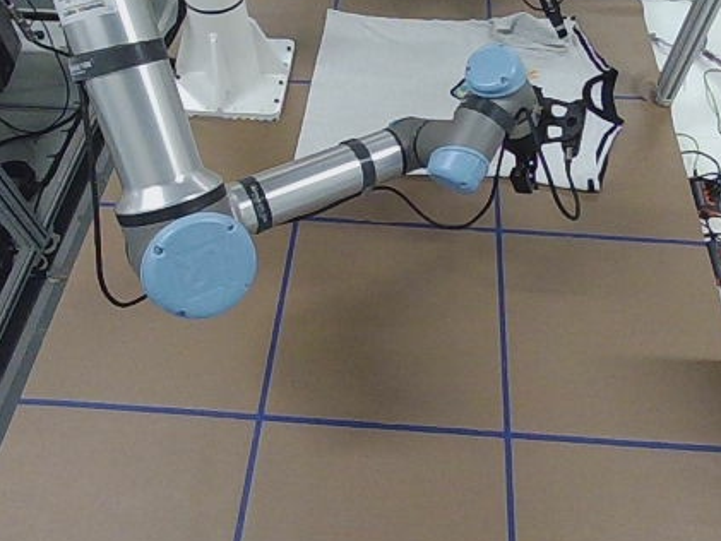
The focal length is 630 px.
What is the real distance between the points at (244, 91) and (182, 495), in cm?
87.3
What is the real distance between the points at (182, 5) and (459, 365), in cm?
91.4
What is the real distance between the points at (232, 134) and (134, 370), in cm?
56.2
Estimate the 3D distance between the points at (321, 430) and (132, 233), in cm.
50.5
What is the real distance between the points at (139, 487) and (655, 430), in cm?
81.0
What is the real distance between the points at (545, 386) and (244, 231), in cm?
62.9
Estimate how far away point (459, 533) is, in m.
0.925
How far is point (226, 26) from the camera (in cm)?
130.7
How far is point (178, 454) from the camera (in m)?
0.990
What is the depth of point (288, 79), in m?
1.467
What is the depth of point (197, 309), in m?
0.655
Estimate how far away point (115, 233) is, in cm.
123.0
